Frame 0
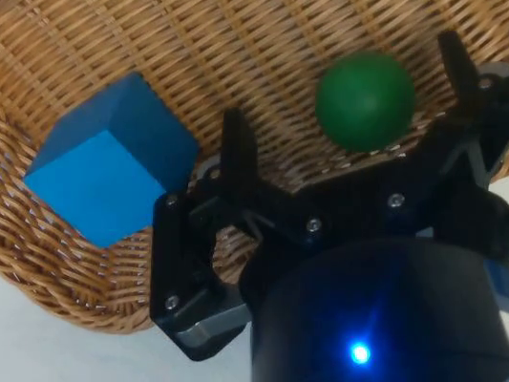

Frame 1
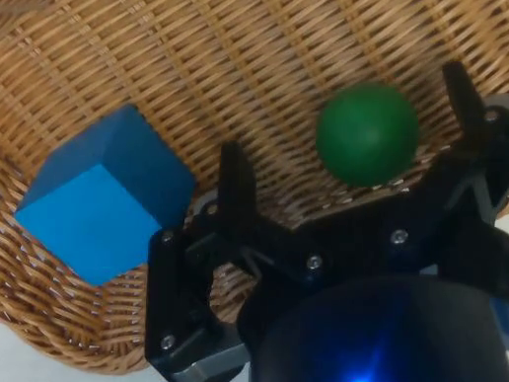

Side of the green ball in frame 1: right.
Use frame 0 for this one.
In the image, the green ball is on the right.
